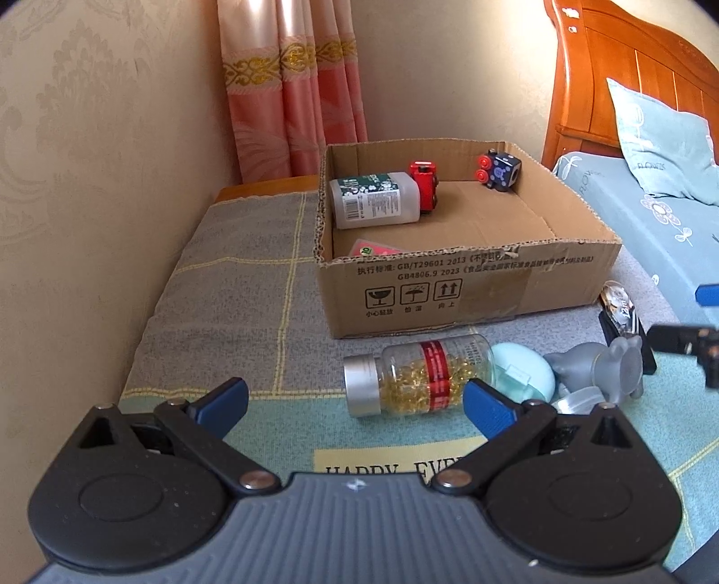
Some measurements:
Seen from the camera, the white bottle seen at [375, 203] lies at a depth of 30.2 centimetres.
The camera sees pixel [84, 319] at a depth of 20.3 centimetres.
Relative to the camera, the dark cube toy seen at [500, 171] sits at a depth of 36.3 centimetres.
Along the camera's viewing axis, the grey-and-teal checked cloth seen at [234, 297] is 29.0 centimetres out.
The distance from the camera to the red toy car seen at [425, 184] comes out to 32.4 centimetres.
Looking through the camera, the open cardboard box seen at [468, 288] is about 22.6 centimetres away.
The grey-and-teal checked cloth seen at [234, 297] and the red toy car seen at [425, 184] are 21.8 centimetres apart.
